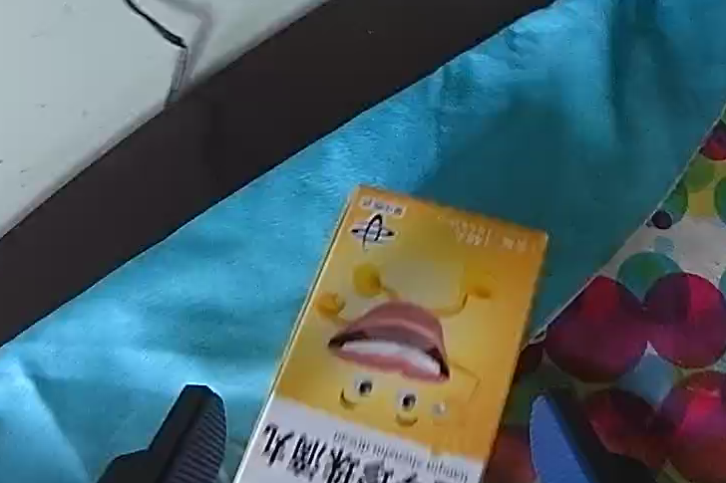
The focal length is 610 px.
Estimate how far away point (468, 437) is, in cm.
12.5
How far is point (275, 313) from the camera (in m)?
0.173
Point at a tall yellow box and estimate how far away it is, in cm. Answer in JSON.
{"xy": [366, 454], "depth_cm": 12.5}
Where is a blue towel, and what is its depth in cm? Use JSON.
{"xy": [565, 125], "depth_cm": 19.4}
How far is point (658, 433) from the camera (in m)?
0.148
